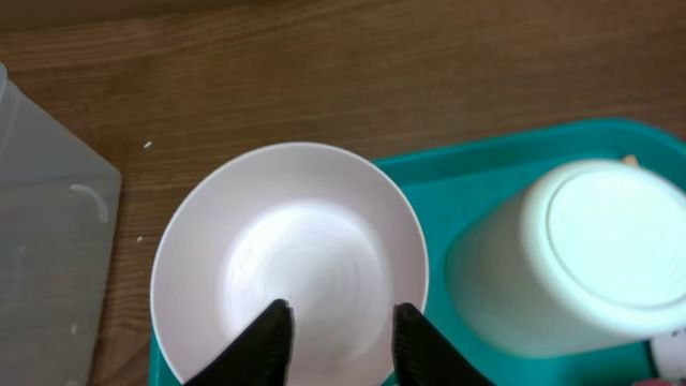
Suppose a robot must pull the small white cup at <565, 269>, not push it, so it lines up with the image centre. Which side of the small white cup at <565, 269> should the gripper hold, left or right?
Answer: Left.
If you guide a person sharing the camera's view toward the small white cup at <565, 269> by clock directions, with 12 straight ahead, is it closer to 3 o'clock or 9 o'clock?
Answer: 3 o'clock.
